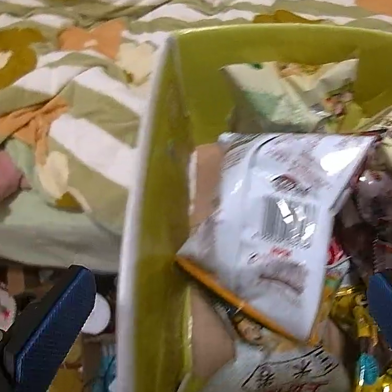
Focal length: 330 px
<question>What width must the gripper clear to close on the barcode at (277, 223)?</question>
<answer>Probably around 3 centimetres.</answer>
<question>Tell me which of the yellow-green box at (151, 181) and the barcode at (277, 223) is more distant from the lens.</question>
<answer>The farther one is the yellow-green box.</answer>
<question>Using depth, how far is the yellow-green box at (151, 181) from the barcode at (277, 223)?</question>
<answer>My estimate is 8 centimetres.</answer>
